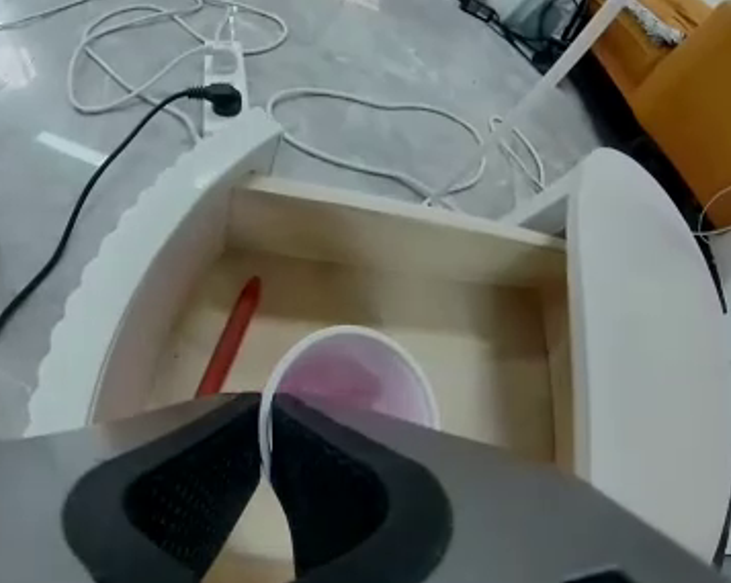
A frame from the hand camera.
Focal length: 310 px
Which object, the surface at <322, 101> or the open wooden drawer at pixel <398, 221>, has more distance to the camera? surface at <322, 101>
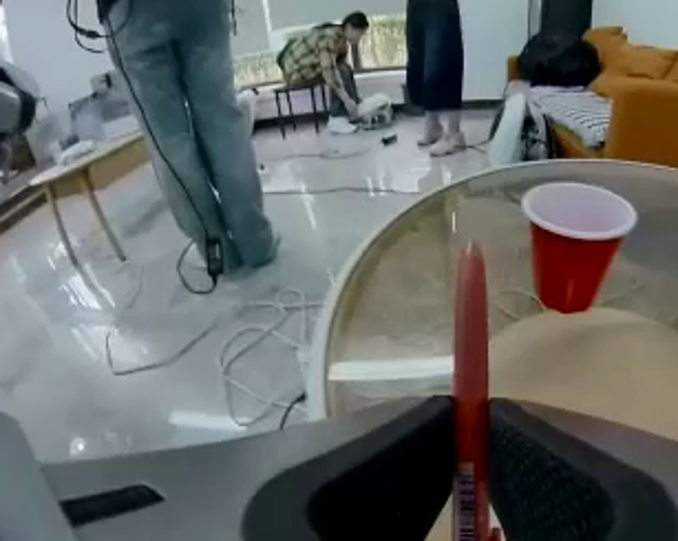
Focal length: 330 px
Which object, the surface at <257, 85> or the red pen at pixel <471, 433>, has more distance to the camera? surface at <257, 85>
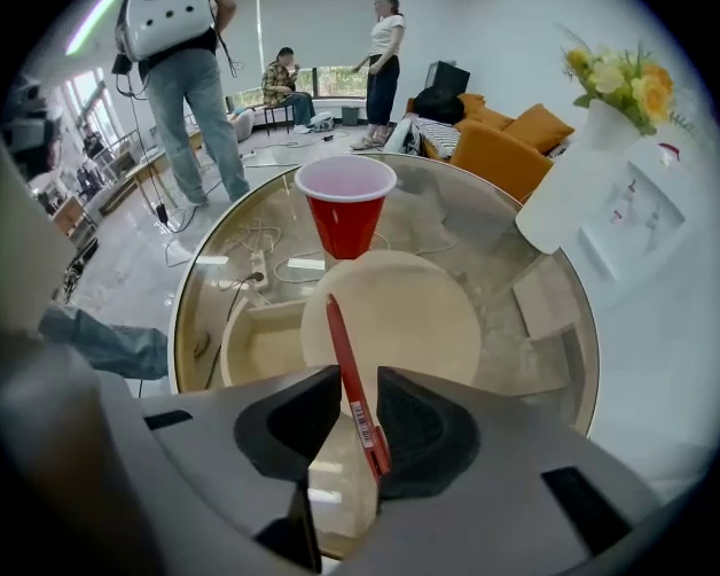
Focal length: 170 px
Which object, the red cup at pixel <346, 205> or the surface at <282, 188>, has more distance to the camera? surface at <282, 188>
